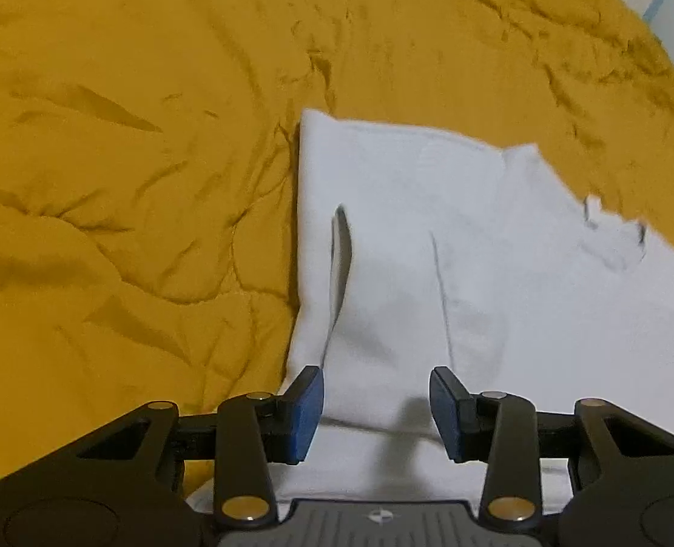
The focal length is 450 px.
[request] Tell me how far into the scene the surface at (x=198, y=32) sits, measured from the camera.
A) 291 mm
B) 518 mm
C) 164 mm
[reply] A
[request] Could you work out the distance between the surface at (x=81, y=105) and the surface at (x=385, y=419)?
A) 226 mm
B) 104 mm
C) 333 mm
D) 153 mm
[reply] A
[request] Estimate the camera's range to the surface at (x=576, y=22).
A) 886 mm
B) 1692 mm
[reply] A
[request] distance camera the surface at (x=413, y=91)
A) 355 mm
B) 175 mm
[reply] A
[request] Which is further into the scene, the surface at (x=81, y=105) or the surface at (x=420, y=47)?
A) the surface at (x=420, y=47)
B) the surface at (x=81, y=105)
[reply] A
